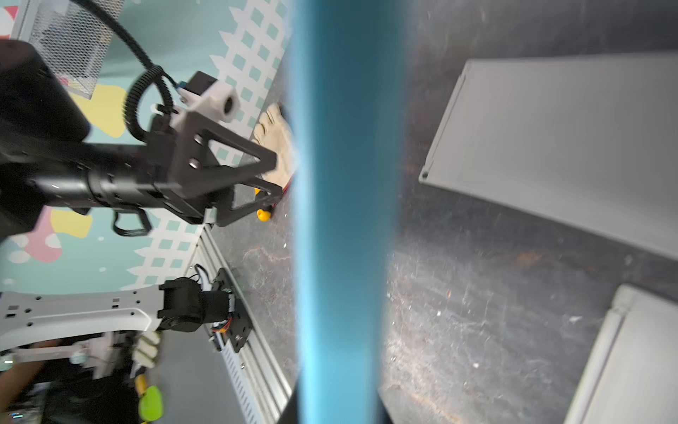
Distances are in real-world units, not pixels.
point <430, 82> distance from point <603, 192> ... 22.4 cm.
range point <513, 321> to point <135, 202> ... 36.7 cm.
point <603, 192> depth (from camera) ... 20.7 cm.
